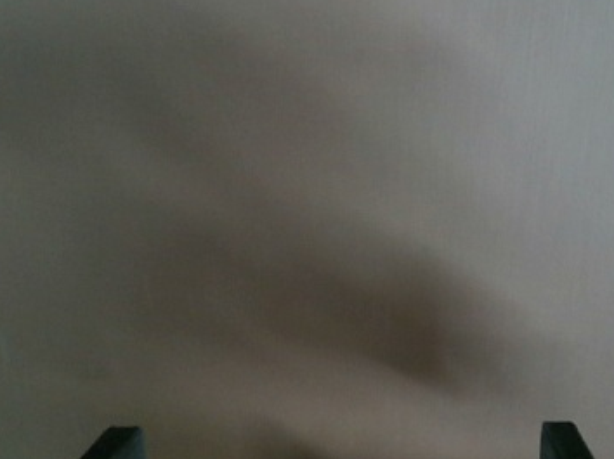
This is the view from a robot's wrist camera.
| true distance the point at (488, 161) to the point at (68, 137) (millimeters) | 108 |
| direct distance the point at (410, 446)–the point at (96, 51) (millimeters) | 137 |
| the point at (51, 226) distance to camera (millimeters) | 187 |
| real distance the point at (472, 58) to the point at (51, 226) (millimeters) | 119 |
